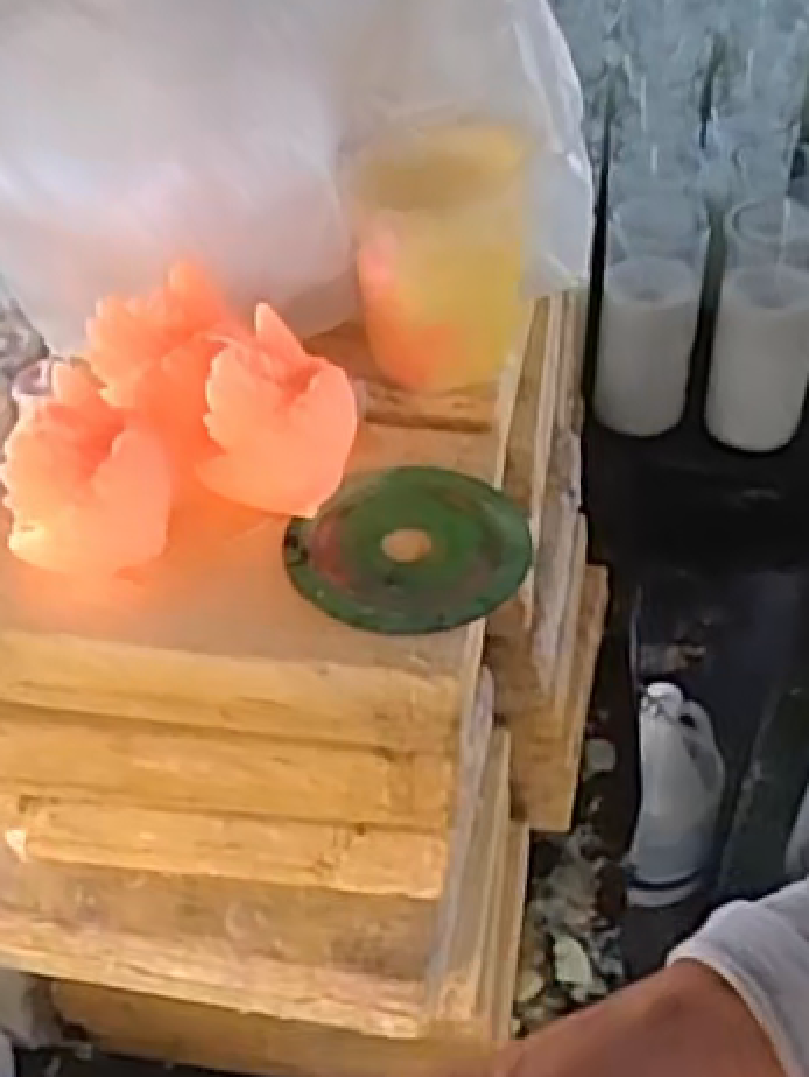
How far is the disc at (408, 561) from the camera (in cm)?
53.3
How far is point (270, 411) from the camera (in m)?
0.510
